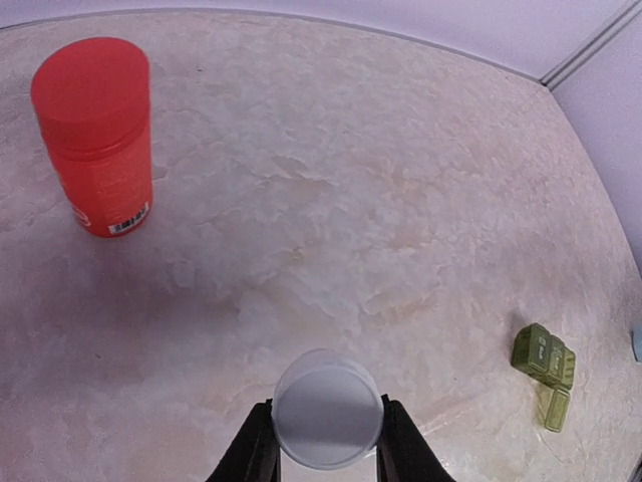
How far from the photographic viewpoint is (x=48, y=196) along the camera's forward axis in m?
0.179

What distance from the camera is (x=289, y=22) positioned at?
0.336 meters

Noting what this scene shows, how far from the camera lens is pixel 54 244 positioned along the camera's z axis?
0.565ft

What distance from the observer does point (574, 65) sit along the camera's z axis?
591 millimetres

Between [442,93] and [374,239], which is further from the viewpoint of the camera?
[442,93]

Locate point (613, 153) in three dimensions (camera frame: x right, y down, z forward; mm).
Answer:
(637, -193, 575)

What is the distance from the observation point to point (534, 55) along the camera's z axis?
0.568m

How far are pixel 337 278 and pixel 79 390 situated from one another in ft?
0.582

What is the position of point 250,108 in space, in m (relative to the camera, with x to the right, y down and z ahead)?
(-0.058, -0.106, 0.268)

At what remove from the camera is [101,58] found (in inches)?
4.41

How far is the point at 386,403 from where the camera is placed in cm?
8.8

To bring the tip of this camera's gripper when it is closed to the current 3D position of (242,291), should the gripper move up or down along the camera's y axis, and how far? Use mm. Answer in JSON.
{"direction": "up", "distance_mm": 20}

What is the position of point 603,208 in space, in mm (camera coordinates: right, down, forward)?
(517, -61, 507)

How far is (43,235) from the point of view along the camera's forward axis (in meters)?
0.171

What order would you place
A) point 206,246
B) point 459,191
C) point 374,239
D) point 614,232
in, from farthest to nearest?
point 614,232 > point 459,191 > point 374,239 > point 206,246

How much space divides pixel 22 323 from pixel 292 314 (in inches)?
6.60

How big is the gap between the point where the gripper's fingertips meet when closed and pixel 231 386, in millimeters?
110

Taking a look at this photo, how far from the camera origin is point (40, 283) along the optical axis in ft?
0.527

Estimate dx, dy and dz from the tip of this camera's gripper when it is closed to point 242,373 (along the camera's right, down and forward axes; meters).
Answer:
(-0.047, 0.025, 0.097)

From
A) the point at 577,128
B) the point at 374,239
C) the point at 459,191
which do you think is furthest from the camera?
the point at 577,128

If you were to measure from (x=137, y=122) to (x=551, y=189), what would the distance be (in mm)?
498

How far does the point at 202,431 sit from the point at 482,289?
0.248 meters

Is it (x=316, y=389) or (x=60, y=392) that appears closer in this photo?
(x=316, y=389)

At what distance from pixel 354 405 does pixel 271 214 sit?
172 millimetres

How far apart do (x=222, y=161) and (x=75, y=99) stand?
0.456ft

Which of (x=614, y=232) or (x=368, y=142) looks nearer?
(x=368, y=142)

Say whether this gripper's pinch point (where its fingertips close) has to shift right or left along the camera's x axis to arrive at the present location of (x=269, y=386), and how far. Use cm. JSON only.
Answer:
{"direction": "left", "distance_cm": 3.2}
